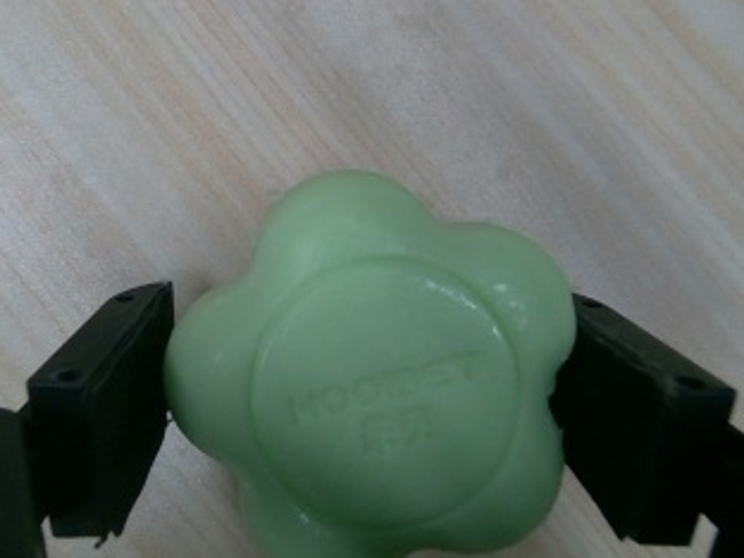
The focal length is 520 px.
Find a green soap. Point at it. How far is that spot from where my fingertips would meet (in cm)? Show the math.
Where the fingertips would meet: pixel (338, 306), depth ~ 11.2 cm
Green soap: pixel (363, 363), depth ~ 6.3 cm
Forward = object depth - fingertip depth = 6.3 - 11.2 = -4.9 cm
Right of the fingertips ~ -0.1 cm
Down from the fingertips ~ 0.4 cm
Distance = sqrt(forward**2 + right**2 + down**2) = sqrt((-4.9)**2 + (-0.1)**2 + 0.4**2) = 4.9 cm
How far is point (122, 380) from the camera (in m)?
0.069
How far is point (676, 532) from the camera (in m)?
0.064
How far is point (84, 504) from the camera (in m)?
0.064
